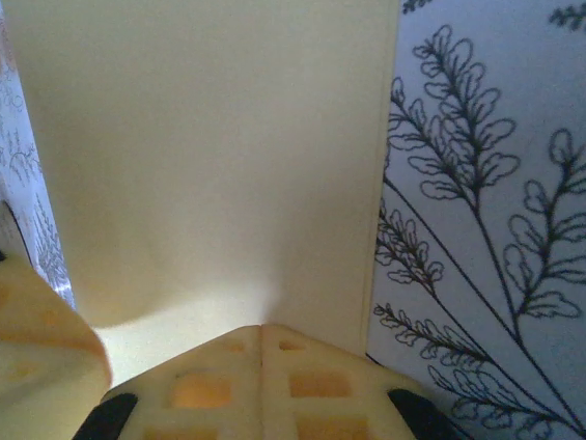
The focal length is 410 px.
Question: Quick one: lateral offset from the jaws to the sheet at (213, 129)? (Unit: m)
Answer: left by 0.010 metres

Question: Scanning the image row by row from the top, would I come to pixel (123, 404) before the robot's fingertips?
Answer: no

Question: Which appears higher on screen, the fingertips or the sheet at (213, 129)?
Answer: the sheet at (213, 129)

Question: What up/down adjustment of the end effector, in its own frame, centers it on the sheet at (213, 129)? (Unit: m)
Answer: up by 0.047 metres

